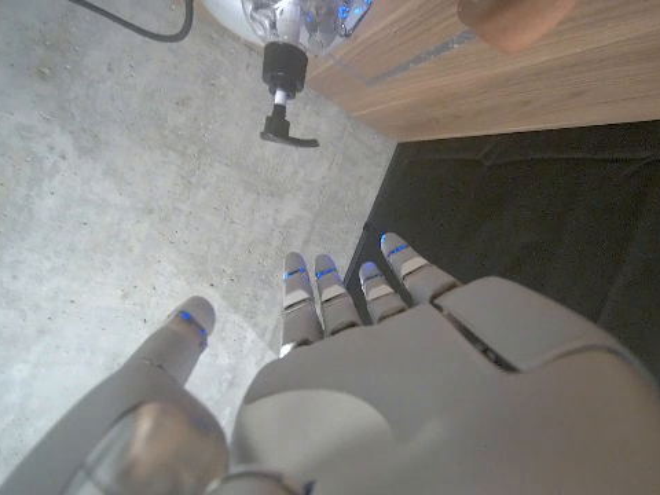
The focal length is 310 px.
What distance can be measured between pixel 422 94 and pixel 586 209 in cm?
35.9

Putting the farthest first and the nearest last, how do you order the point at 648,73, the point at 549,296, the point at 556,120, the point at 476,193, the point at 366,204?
the point at 366,204 > the point at 476,193 > the point at 556,120 > the point at 549,296 > the point at 648,73

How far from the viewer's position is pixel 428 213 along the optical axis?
2.548 ft

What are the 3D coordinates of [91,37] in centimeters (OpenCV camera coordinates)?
(-52.5, -42.5, 70.2)

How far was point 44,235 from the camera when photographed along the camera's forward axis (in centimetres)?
72.9

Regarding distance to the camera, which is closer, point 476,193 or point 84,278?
point 476,193

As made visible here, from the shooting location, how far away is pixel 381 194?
0.993 meters

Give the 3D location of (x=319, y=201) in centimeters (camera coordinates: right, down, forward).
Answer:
(-3.1, -13.0, 95.9)

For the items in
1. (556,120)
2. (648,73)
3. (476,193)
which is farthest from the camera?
(476,193)

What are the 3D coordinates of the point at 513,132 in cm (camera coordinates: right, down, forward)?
(38.0, -21.8, 63.2)

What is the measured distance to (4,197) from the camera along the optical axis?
693 millimetres

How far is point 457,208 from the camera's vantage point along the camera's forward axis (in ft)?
2.296

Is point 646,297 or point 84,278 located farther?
point 84,278

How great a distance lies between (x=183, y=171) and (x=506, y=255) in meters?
0.773

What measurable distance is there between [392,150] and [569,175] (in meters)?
0.574

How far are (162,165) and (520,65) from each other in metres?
0.783

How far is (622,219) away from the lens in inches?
16.83

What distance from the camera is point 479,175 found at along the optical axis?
673mm

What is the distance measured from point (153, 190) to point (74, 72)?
268 millimetres

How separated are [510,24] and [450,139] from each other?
1.874ft

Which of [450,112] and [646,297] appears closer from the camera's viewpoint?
[646,297]

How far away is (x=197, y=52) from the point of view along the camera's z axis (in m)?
0.780

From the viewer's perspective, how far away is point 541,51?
41.0 centimetres
